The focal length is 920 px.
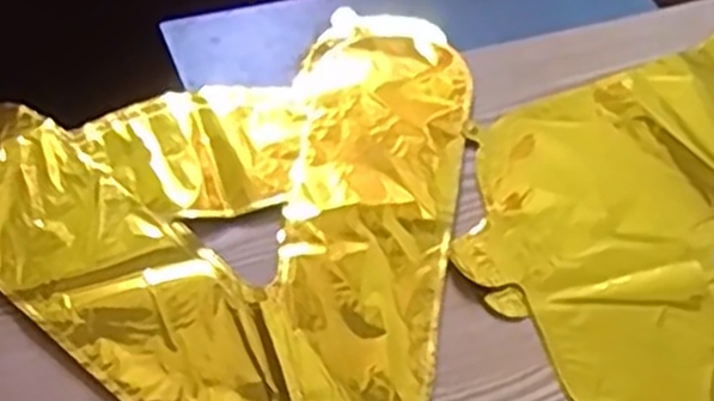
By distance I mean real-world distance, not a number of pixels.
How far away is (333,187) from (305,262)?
0.202 feet

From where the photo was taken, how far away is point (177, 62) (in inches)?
27.11

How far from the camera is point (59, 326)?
51.1 cm

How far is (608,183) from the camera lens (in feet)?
2.158

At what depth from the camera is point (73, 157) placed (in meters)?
0.583

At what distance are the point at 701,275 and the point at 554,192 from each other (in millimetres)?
105

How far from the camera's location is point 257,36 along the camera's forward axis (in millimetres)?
715

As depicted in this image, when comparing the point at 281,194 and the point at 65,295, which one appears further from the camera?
the point at 281,194

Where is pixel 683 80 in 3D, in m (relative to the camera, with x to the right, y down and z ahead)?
(0.237, -0.087, 0.725)

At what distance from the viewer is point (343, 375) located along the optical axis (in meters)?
0.525

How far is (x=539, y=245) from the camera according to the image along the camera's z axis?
2.001 ft

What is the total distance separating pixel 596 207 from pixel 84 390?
0.356 m

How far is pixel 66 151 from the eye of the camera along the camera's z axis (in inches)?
23.00

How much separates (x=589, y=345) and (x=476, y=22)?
1.110 feet

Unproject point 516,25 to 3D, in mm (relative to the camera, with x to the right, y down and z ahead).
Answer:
(134, -149, 828)

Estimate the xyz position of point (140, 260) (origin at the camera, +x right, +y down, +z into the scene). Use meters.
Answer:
(-0.131, 0.036, 0.546)

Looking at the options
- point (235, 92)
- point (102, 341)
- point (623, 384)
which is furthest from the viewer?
point (235, 92)

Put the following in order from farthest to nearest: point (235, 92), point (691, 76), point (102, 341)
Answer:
point (691, 76) > point (235, 92) > point (102, 341)

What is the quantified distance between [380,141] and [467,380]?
0.180 m

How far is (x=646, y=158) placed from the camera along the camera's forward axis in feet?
2.219

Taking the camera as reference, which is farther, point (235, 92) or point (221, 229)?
point (235, 92)

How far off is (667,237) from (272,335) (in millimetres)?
282

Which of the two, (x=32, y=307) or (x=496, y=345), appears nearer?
(x=32, y=307)
